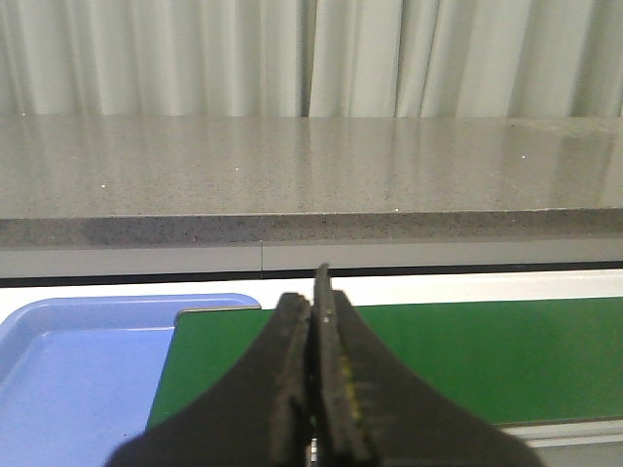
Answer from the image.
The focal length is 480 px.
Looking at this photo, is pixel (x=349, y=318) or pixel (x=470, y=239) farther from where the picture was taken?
pixel (x=470, y=239)
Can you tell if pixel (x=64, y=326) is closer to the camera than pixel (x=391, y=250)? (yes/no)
yes
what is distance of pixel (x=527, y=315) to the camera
approximately 0.451m
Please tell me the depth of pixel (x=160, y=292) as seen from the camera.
approximately 0.589m
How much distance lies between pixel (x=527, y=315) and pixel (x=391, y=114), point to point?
approximately 0.720m
